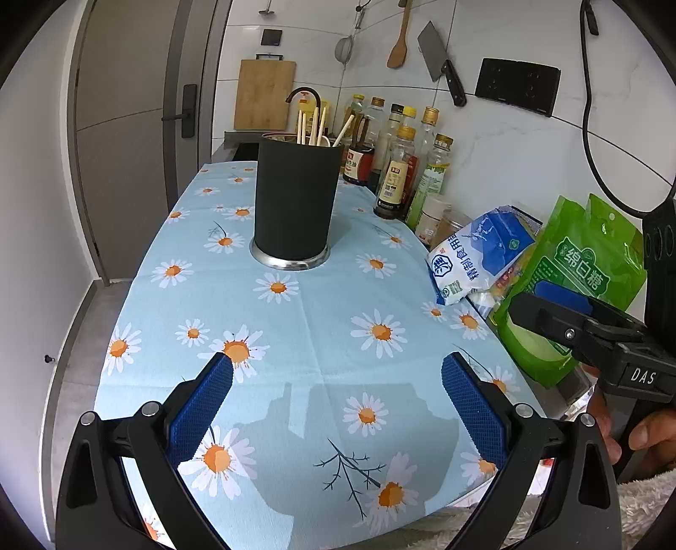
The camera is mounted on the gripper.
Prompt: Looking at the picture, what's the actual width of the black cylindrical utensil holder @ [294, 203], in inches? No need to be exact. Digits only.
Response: 4

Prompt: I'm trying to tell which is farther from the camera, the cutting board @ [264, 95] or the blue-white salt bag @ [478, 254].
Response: cutting board

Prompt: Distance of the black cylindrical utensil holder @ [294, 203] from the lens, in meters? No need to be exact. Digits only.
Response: 0.30

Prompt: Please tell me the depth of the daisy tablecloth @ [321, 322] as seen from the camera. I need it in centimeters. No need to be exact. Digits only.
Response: 28

